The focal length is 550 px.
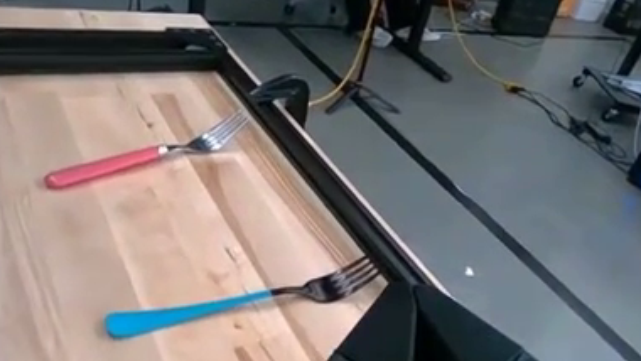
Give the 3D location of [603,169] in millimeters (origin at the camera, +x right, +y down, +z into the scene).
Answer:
(1508, -60, 2797)

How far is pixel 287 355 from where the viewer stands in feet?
1.191

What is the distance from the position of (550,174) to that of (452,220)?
80.0 cm

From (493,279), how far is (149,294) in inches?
66.35

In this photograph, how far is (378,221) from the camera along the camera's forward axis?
475 mm

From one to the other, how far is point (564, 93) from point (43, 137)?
144.88 inches

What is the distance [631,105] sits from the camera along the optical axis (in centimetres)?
335.9

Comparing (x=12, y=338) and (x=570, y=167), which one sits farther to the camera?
(x=570, y=167)

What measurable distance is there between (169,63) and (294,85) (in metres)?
0.154

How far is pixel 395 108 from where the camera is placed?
113.24 inches

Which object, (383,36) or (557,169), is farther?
(383,36)

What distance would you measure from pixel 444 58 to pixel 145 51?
3.268 meters

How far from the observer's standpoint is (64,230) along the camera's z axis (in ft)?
1.378

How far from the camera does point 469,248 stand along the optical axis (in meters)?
2.003

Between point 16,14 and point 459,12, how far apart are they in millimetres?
4345

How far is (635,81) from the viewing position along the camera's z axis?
3475mm

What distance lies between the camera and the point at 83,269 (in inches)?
15.45

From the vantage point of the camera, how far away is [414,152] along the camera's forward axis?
8.273ft

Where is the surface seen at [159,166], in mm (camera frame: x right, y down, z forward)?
(-144, -12, 509)

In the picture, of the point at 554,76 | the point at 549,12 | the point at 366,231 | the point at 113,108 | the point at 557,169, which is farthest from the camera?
the point at 549,12

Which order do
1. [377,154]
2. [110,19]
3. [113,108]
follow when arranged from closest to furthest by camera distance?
[113,108] < [110,19] < [377,154]

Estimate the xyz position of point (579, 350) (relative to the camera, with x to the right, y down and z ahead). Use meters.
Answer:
(0.833, 0.544, 1.661)

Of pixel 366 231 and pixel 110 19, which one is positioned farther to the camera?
pixel 110 19
